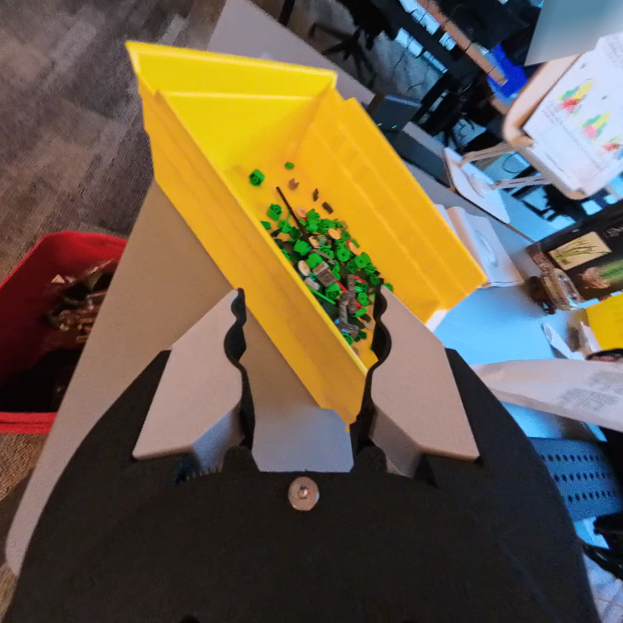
(1) The point at [377, 451] or the point at [470, 42], which one's closer?
Solution: point at [377, 451]
(2) Can you see whether the point at [250, 472] or the point at [182, 392] is farther from the camera?
Solution: point at [182, 392]
(3) If I'm looking through this camera, how far away is the point at [426, 284], in millimeters?
Solution: 318
(4) Estimate the camera's range to the point at [101, 127]. (in millimeters)
Solution: 1000
(5) What's the as-the-crow-flies distance from the point at [470, 42] to the point at [426, 284], in millimeters?
Solution: 1683
(6) From the camera, how far is the point at [238, 371], in millimeters?
Solution: 82
(7) The point at [182, 392] is how far from the point at [101, 127], in millimeters?
Solution: 1404
